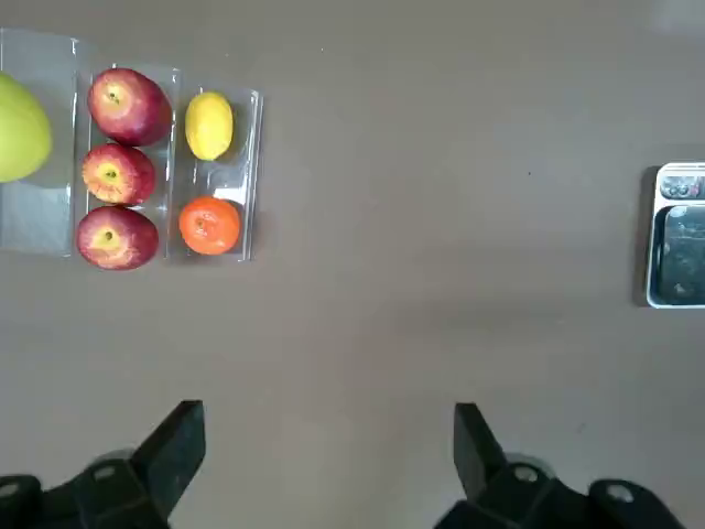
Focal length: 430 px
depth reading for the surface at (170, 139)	0.579 m
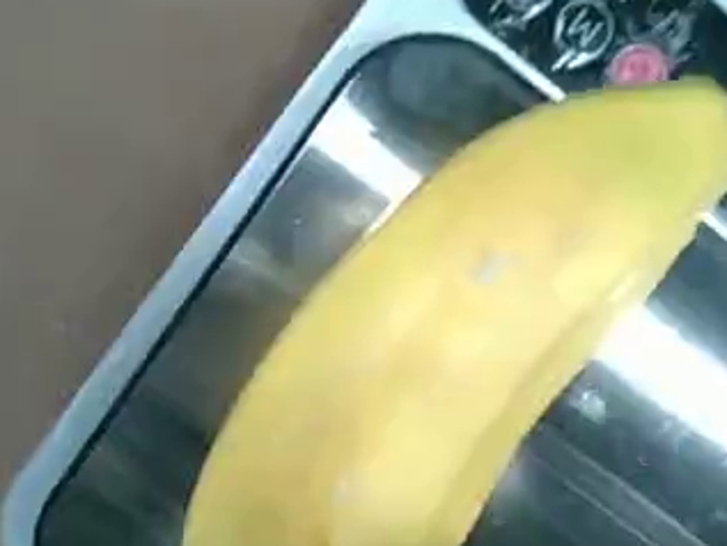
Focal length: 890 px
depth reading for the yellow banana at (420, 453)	0.124 m
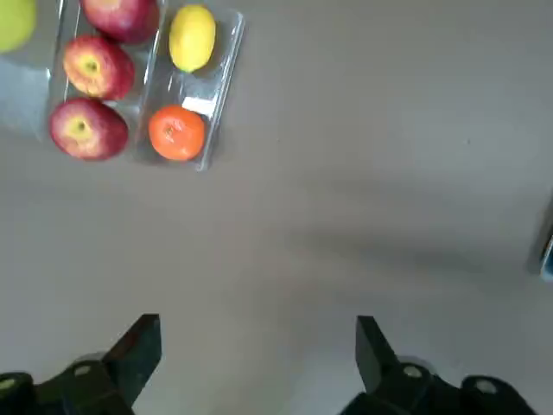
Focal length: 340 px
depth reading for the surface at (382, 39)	0.495 m
